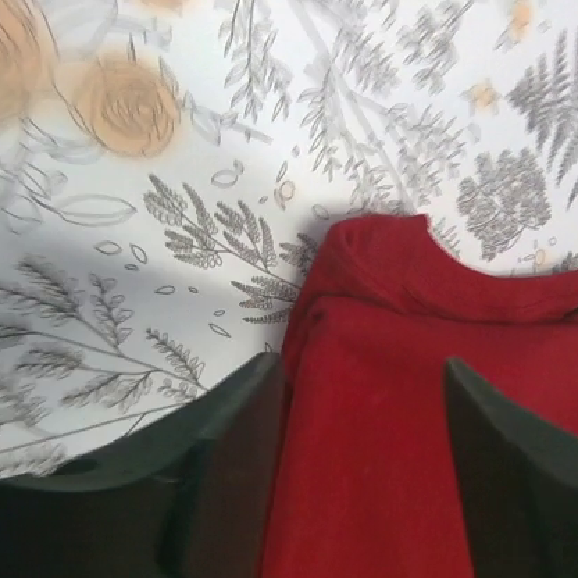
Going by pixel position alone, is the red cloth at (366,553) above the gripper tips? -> No.
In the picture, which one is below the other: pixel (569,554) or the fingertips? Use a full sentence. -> Pixel (569,554) appears below the fingertips in the picture.
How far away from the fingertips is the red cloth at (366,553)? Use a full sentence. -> The red cloth at (366,553) sits 4.3 inches from the gripper's fingertips.
